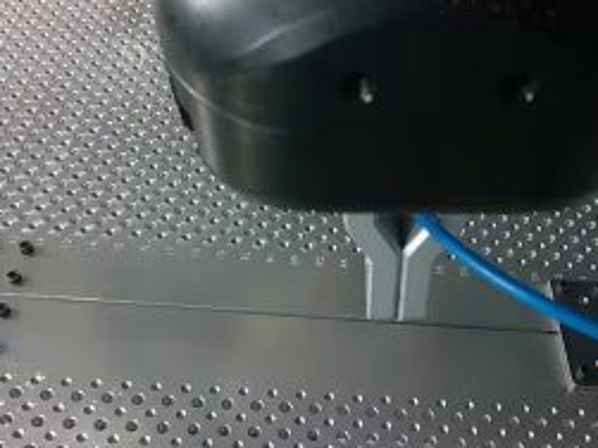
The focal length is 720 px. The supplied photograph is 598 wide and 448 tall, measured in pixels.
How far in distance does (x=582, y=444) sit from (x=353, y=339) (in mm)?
176

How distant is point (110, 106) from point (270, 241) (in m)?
0.224

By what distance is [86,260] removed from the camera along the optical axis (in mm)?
574

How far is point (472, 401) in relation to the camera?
504mm

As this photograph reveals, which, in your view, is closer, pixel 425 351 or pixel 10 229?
pixel 425 351

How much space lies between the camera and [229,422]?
1.585ft

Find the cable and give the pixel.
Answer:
[546,310]

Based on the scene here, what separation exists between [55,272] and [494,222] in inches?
14.30

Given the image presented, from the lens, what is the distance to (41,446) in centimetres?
46.8

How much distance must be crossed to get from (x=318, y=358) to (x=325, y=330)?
2.6 cm

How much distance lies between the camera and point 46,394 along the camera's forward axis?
0.496 m

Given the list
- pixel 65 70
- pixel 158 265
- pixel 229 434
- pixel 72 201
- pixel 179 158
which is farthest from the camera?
pixel 65 70

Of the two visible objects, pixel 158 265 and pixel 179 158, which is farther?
pixel 179 158

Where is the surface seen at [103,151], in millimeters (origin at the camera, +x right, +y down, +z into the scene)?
(-172, -64, 660)

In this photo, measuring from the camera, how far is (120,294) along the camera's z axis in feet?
1.816

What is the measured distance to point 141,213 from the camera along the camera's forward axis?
61.1 centimetres

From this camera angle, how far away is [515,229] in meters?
0.622

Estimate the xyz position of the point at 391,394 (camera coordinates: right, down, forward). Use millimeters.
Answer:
(66, 121, 505)
